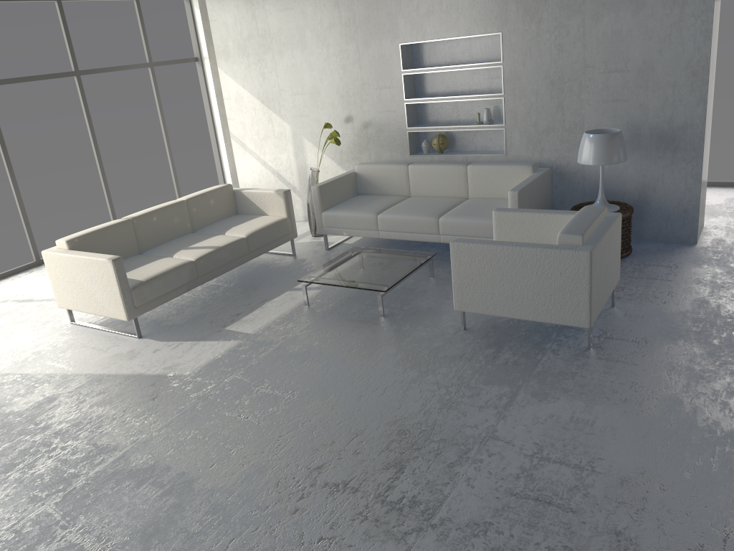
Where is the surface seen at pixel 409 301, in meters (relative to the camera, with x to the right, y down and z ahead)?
(0.30, 0.18, 4.43)

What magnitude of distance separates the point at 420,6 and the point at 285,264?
246cm

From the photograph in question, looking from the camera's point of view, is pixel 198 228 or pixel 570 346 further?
pixel 198 228

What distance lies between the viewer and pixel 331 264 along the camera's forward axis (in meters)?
4.78

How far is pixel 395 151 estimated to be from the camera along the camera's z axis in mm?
5964

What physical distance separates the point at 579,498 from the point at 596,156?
111 inches

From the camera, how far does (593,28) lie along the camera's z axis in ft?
15.5

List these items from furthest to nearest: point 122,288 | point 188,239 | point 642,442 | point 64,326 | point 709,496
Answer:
point 188,239, point 64,326, point 122,288, point 642,442, point 709,496

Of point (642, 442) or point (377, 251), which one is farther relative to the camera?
point (377, 251)

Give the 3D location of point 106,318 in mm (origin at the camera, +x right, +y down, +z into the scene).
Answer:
(-1953, 325, 4765)

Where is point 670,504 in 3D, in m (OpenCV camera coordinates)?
(1.13, 0.85, 2.36)

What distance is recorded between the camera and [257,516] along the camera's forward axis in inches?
100

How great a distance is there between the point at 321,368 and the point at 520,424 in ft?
4.00

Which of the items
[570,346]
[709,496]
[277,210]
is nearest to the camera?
[709,496]

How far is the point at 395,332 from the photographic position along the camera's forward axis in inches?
157

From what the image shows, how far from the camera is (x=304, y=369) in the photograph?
366cm

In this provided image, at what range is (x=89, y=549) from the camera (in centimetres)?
248

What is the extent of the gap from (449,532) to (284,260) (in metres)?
3.60

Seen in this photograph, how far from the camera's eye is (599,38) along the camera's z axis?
186 inches

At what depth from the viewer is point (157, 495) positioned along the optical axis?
9.00 feet

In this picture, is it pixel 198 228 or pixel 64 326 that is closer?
pixel 64 326

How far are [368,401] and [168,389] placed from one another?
119cm

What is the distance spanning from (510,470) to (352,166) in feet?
13.7
